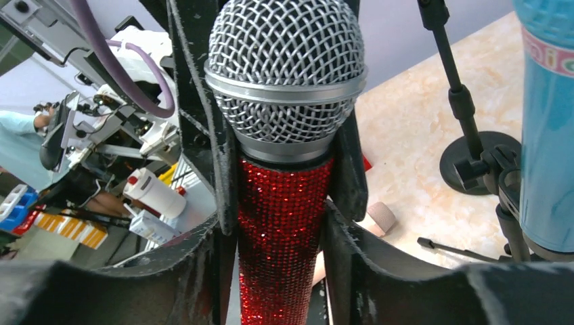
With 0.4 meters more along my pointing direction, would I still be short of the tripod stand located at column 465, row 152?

No

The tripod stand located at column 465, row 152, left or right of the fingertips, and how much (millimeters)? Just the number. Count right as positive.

275

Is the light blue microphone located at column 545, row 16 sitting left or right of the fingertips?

right

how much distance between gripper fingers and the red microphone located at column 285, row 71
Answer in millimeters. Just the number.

85

